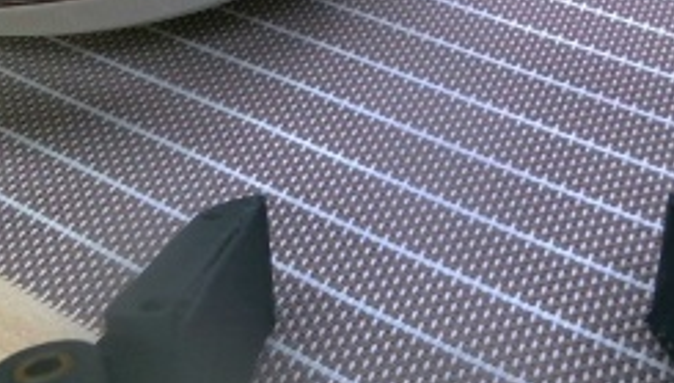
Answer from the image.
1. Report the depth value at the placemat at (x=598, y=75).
approx. 12.7 centimetres
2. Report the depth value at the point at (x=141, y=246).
approx. 12.0 centimetres
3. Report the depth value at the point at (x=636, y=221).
approx. 10.9 centimetres
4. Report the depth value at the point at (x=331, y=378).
approx. 10.2 centimetres
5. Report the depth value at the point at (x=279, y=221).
approx. 12.0 centimetres
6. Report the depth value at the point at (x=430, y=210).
approx. 11.6 centimetres
